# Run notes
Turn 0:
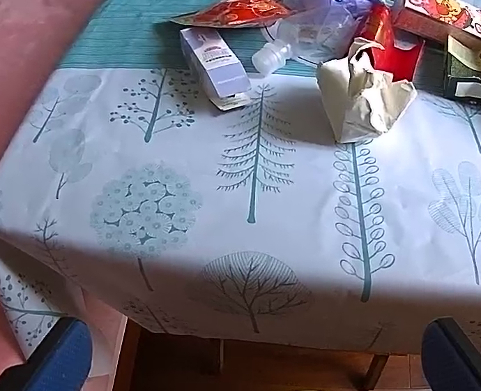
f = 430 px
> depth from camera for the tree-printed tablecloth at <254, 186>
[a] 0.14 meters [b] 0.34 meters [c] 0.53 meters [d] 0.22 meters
b
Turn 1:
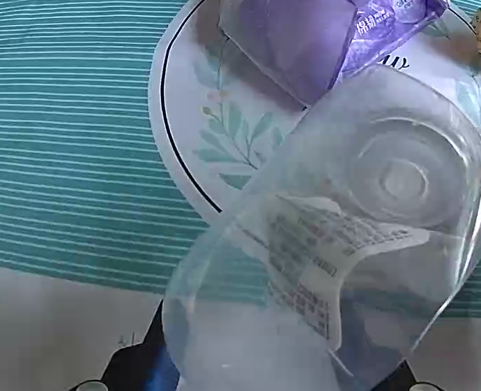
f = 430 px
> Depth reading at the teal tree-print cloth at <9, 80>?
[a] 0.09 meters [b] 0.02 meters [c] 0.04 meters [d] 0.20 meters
d
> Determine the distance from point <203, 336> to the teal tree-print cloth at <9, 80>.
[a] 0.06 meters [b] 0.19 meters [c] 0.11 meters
b
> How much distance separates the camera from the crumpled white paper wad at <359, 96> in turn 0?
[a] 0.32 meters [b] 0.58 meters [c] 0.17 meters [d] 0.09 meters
a
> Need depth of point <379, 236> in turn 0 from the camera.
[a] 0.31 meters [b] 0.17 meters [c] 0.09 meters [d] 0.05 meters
a
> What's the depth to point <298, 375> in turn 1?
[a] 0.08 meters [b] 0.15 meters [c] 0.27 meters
a
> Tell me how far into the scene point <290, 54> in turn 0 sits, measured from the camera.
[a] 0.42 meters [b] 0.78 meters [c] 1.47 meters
a
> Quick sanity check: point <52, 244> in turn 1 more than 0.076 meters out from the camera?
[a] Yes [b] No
a
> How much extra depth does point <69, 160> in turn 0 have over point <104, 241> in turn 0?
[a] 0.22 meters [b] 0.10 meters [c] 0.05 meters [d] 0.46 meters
c
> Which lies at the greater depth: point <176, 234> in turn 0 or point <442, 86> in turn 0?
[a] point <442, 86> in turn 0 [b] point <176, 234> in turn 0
a
